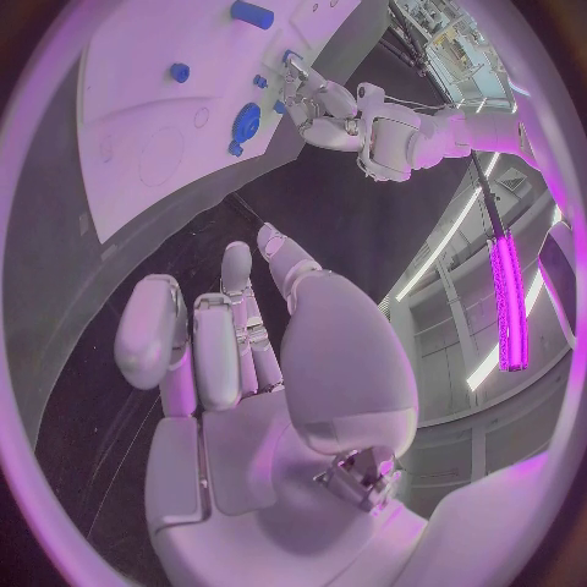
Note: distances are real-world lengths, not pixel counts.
Pixel (301, 219) and pixel (422, 327) are 102 in apart.
Pixel (389, 201) sits deeper in the scene than pixel (241, 149), by 26 in.
Seen from the camera, pixel (422, 327) lies further off than pixel (328, 177) by about 51 in.
The range from the camera to pixel (301, 219) is 39 in.
Looking through the camera, pixel (299, 164) is about 33 in away.
The estimated distance from pixel (328, 177) to pixel (405, 221) is 24 in.
